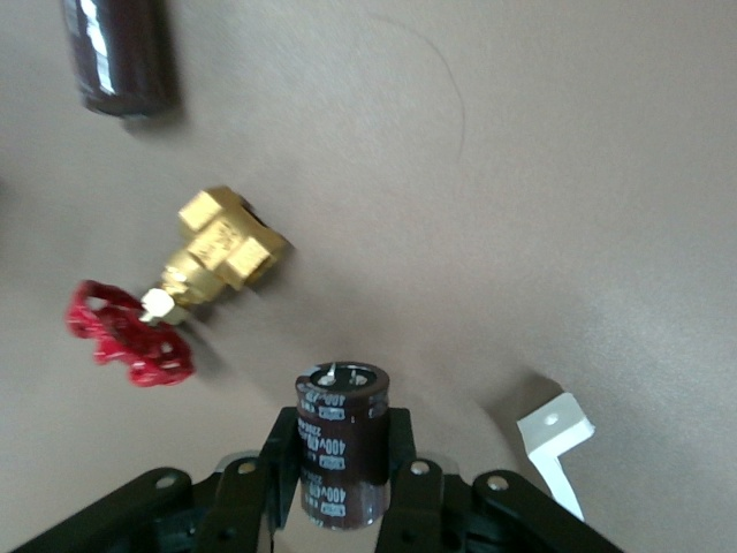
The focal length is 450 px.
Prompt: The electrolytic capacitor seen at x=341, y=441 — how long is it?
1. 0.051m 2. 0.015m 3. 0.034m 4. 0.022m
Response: 1

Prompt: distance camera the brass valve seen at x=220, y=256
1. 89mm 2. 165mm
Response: 2

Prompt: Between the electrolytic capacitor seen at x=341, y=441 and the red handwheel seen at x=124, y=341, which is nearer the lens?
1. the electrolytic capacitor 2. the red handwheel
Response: 1

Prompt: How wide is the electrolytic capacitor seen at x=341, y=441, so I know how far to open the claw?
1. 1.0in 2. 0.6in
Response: 1

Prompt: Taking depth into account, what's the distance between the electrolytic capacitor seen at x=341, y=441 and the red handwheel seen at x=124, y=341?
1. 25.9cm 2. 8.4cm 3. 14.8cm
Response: 2

